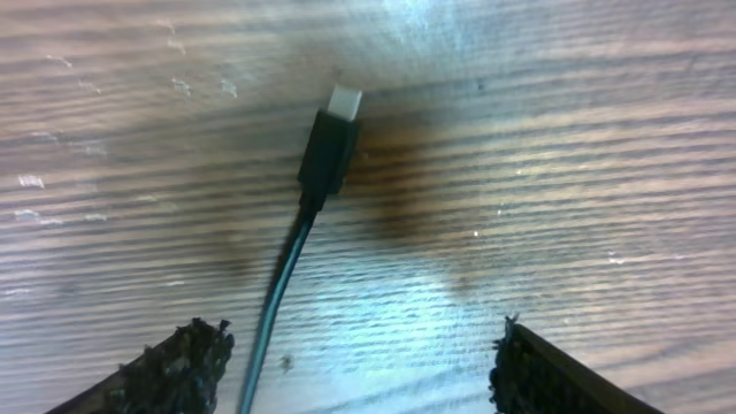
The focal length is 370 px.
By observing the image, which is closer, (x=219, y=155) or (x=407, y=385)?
(x=219, y=155)

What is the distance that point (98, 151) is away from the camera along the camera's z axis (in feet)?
0.340

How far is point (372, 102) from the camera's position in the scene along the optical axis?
3.94 inches

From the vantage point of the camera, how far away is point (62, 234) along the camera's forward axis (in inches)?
4.36

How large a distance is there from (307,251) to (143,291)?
0.177 ft

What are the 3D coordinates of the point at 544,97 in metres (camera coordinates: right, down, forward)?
(0.048, -0.029, 0.099)

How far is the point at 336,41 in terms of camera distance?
0.096 meters

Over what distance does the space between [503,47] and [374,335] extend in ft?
0.302

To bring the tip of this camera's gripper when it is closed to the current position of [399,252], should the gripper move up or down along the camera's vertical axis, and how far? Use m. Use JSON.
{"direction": "up", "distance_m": 0.021}

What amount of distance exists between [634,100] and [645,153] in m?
0.015

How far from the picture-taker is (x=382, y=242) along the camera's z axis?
111mm

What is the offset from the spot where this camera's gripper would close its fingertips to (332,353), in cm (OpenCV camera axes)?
(-1.0, 1.4, 2.7)

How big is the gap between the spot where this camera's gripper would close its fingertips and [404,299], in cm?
2.6

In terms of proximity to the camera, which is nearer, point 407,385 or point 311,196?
point 311,196

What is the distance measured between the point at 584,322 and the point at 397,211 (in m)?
0.072

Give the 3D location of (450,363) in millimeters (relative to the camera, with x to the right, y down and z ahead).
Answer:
(28, 52, 123)

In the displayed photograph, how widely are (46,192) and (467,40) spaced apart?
0.125 metres

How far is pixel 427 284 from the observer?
11.5cm

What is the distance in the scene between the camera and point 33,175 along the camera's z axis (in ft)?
0.347

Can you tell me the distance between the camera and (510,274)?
11.4 centimetres

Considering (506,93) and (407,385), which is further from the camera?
(407,385)

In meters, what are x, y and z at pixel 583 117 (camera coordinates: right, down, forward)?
(0.059, -0.024, 0.101)

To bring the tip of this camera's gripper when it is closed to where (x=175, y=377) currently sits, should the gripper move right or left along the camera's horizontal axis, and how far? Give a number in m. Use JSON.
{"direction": "left", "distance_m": 0.036}

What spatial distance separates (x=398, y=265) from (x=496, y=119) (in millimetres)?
50

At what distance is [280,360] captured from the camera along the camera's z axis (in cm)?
12.3
